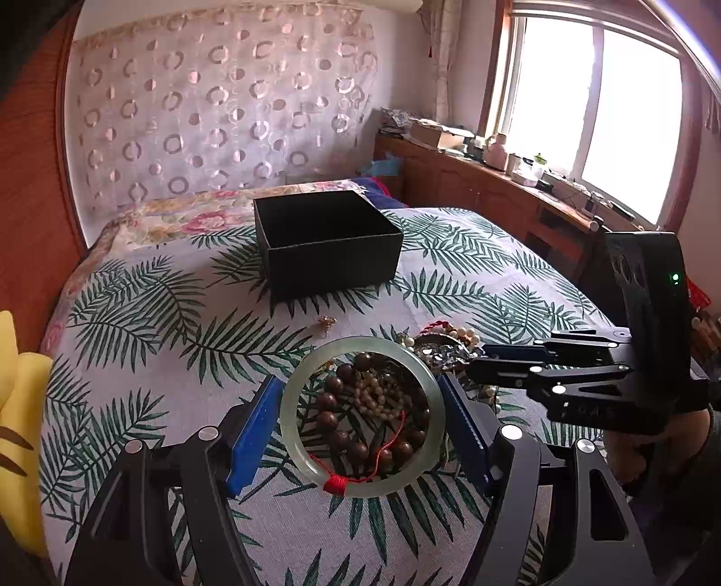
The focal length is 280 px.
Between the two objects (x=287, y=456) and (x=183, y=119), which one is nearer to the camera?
(x=287, y=456)

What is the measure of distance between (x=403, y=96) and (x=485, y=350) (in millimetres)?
2465

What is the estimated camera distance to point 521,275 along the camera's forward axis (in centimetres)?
34.6

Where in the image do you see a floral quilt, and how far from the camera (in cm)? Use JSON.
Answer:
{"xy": [180, 217], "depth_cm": 100.0}

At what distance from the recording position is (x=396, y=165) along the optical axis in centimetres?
181.8

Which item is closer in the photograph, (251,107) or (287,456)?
(287,456)

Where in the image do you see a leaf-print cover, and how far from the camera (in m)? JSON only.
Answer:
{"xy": [135, 325], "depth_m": 0.201}

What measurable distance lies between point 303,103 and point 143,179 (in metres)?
1.290

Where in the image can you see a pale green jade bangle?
(293,383)

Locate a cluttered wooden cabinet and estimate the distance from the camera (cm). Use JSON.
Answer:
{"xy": [473, 189], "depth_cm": 139.3}

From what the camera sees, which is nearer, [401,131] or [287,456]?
[287,456]

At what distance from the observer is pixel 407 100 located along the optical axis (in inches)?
73.41

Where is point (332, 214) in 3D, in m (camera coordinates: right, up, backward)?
(-0.034, 0.115, -0.333)

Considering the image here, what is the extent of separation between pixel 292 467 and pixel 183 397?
9.4 centimetres

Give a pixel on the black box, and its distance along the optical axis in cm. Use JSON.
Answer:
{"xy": [329, 253], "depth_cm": 23.3}

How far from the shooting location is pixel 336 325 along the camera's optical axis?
0.236 m

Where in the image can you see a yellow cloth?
(18,406)

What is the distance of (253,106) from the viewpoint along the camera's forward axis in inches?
57.29

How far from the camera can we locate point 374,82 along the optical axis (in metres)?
1.665

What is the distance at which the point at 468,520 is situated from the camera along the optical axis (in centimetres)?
12.2

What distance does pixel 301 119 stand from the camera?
5.492 feet

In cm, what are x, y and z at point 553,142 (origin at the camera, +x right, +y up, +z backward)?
(125.7, 106.6, -122.9)

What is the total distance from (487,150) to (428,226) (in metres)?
1.534
